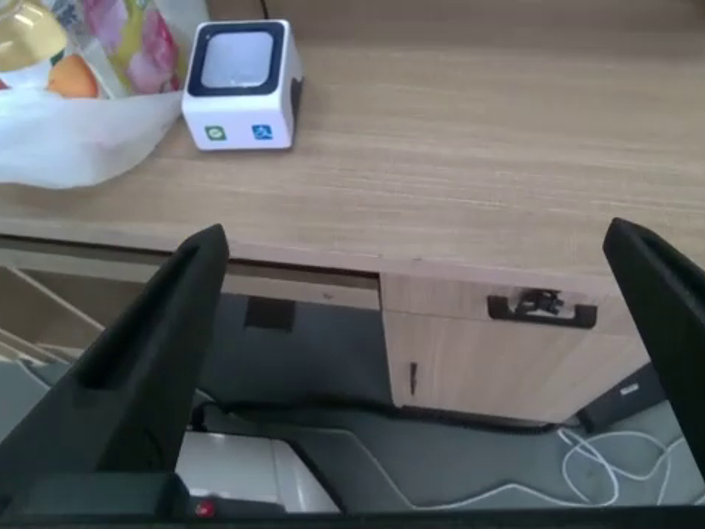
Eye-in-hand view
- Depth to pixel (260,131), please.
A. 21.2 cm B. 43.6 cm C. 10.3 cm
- B
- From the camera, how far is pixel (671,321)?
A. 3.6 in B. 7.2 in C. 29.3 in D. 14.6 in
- A
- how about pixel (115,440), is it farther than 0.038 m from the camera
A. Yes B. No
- A
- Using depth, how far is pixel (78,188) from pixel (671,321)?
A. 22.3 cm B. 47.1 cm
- B
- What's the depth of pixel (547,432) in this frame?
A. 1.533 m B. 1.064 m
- B
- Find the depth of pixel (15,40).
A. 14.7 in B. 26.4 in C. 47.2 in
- A
